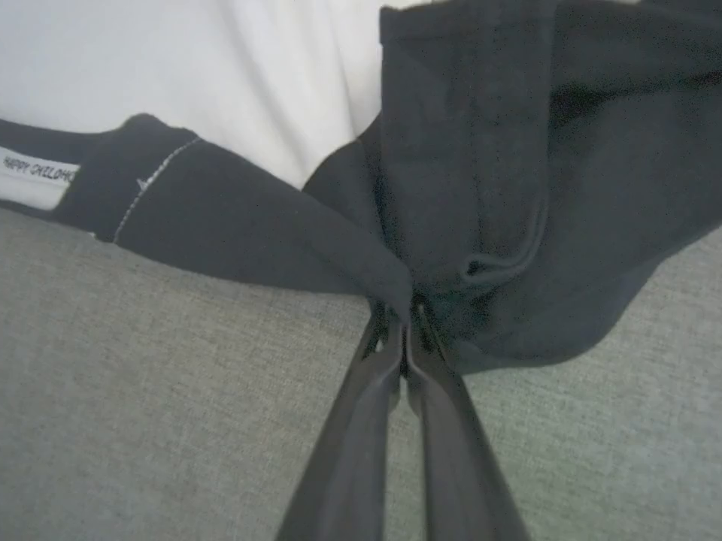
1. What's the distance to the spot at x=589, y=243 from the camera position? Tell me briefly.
Around 10.4 centimetres.
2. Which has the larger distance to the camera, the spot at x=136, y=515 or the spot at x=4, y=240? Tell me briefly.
The spot at x=4, y=240 is farther.
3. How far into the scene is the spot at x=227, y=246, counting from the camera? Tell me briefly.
About 12.5 centimetres from the camera.
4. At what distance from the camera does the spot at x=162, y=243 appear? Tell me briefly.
12.8 centimetres or so.
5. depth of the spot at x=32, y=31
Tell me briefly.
It's roughly 18.2 centimetres from the lens.
